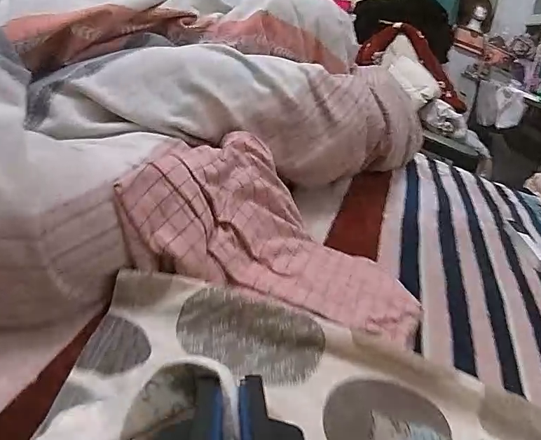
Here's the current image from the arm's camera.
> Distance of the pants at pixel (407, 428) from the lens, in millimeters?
307mm
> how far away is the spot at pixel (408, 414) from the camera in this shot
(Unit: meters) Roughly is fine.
0.32m
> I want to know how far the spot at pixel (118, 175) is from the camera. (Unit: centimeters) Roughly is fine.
33cm
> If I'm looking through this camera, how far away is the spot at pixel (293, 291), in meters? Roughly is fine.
0.39m
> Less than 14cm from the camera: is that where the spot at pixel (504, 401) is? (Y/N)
N
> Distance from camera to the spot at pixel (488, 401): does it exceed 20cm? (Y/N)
Y
